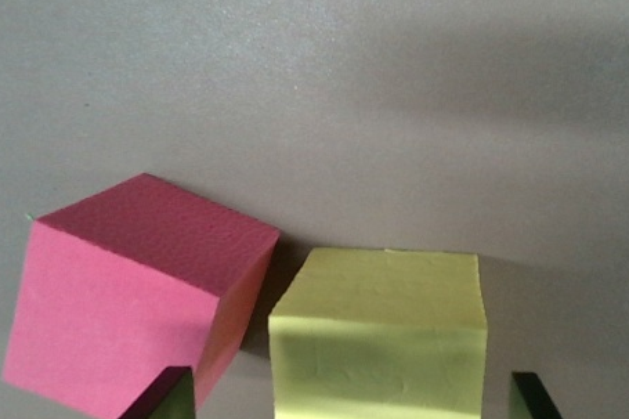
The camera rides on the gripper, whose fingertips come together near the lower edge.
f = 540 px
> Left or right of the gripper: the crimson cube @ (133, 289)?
Left.
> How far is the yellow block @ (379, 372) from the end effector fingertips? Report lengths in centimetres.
About 1.5 cm.
